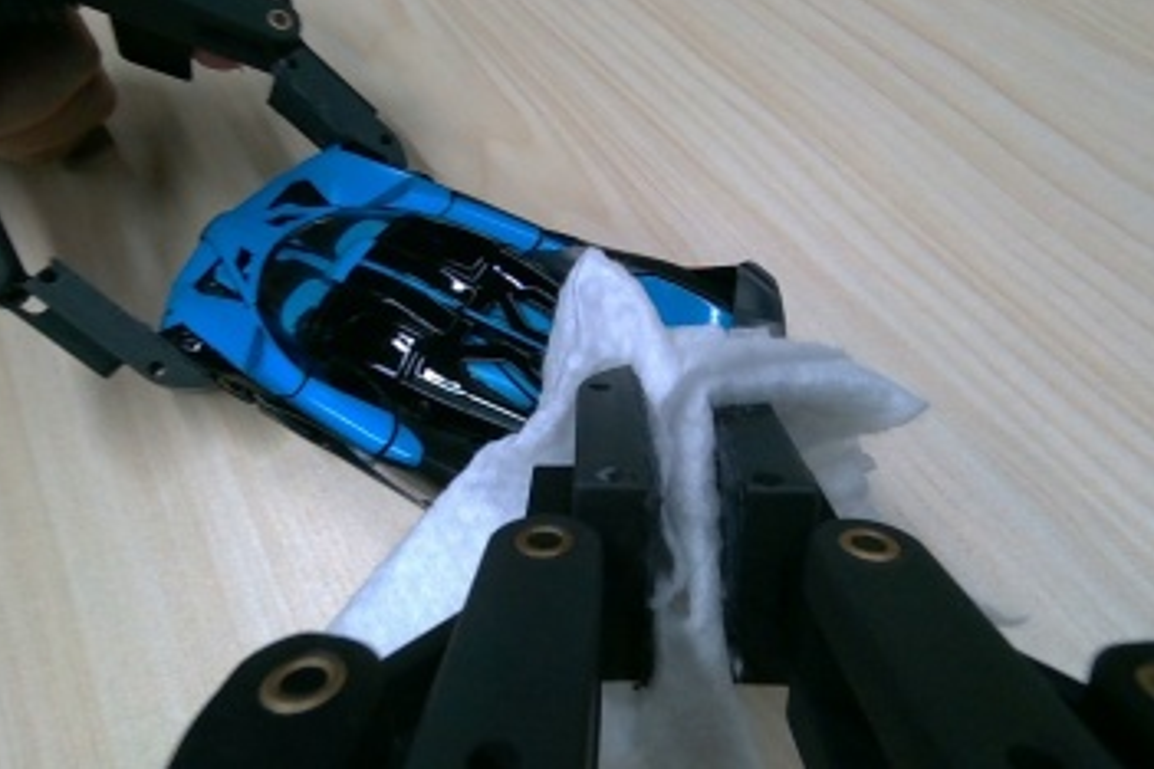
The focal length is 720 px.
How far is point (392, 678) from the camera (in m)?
0.059
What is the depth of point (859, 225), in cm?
17.9
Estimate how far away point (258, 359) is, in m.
0.153
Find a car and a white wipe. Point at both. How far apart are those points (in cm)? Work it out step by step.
Car: pixel (363, 303), depth ≈ 15.3 cm
White wipe: pixel (672, 724), depth ≈ 8.0 cm
Gap across the image ≈ 8.0 cm
Depth gap = 15.3 - 8.0 = 7.3 cm
Distance = √(gap across the image² + depth gap²) = √(8.0² + 7.3²) = 10.8 cm
